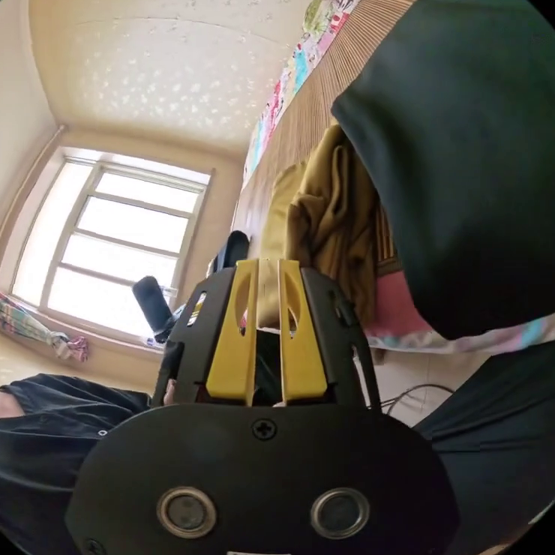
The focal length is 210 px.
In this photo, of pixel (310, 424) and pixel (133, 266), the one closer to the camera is pixel (310, 424).
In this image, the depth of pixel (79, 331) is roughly 4.8 ft.
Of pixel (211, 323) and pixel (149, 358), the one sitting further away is pixel (149, 358).
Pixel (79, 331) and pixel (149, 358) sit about 2.6 ft from each other.
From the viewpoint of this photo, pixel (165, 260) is 6.8 ft away.
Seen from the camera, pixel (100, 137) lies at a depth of 5.6 ft.
